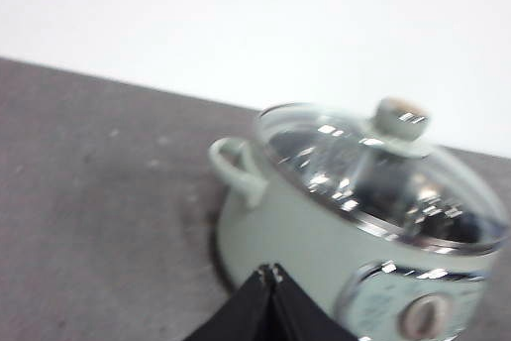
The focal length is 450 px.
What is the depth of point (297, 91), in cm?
88.8
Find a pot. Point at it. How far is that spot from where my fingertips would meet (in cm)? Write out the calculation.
Where the fingertips would meet: at (269, 278), depth ≈ 13.3 cm
Pot: at (366, 232), depth ≈ 31.0 cm
Forward = object depth − fingertip depth = 31.0 − 13.3 = 17.7 cm
Right of the fingertips ≈ 6.7 cm
Down from the fingertips ≈ 0.4 cm
Total distance = √(forward² + right² + down²) = √(17.7² + 6.7² + 0.4²) = 18.9 cm
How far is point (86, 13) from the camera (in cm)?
70.6
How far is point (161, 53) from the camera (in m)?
0.771
